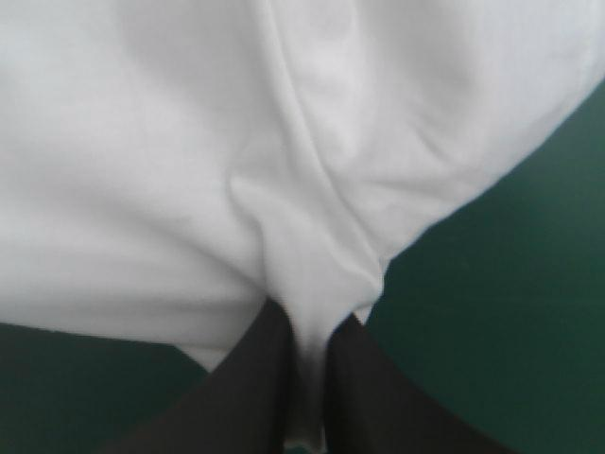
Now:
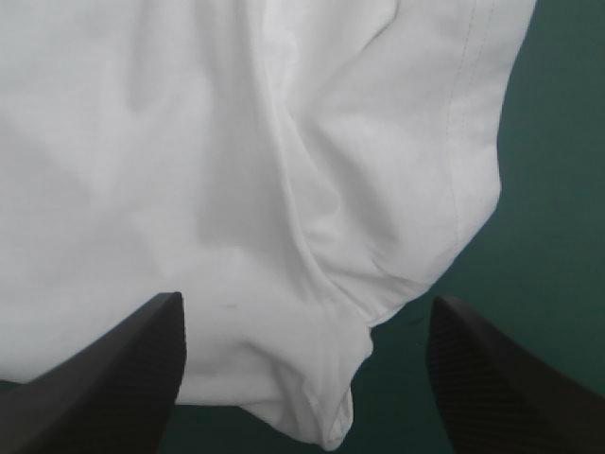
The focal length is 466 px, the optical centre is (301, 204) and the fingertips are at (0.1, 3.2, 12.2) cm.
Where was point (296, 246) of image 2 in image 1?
[278, 103]
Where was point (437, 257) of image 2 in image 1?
[534, 124]
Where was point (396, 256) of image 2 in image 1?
[464, 121]
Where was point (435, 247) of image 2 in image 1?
[537, 103]
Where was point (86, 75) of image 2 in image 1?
out of view
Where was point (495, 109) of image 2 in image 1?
out of view
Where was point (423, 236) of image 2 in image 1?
[523, 79]
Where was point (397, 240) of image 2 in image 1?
[472, 87]
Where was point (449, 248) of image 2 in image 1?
[558, 104]
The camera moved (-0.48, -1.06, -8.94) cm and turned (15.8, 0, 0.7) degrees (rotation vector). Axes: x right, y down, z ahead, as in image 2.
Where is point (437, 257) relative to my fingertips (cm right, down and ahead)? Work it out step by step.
Match in image 1: (534, 124)
Lens distortion: small
With the camera's turn undone = (534, 124) rotated by (-15.8, 0, -0.7) degrees = (532, 251)
Parallax in x = 532 - 437 = 95 px
Pixels from centre = 532 - 301 = 231 px
Depth = (focal length * move right - pixels from centre * move ahead) / parallax = (466 * (-0.48) - 231 * (-8.94)) / 95 = (-223.68 - (-2065.14)) / 95 = 1841.46 / 95 = 19.4 cm
Right of the camera = (x - centre x) * depth / focal length = (437 - 301) * 19.4 / 466 = 5.7 cm
Down from the camera = (y - centre y) * depth / focal length = (257 - 204) * 19.4 / 466 = 2.2 cm
Offset = (right, down, depth) - fingertips = (5.7, 2.2, 19.4) - (0.1, 3.2, 12.2) = (5.6, -1.0, 7.2) cm
If I closed now, would that point be between the fingertips? no
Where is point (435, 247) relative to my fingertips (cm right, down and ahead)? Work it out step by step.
Match in image 1: (537, 103)
Lens distortion: small
With the camera's turn undone = (537, 103) rotated by (-15.8, 0, -0.7) degrees = (531, 230)
Parallax in x = 531 - 435 = 96 px
Pixels from centre = 531 - 301 = 230 px
Depth = (focal length * move right - pixels from centre * move ahead) / parallax = (466 * (-0.48) - 230 * (-8.94)) / 96 = (-223.68 - (-2056.2)) / 96 = 1832.52 / 96 = 19.1 cm
Right of the camera = (x - centre x) * depth / focal length = (435 - 301) * 19.1 / 466 = 5.5 cm
Down from the camera = (y - centre y) * depth / focal length = (247 - 204) * 19.1 / 466 = 1.8 cm
Offset = (right, down, depth) - fingertips = (5.5, 1.8, 19.1) - (0.1, 3.2, 12.2) = (5.4, -1.4, 6.9) cm
If I closed now, would that point be between the fingertips? no
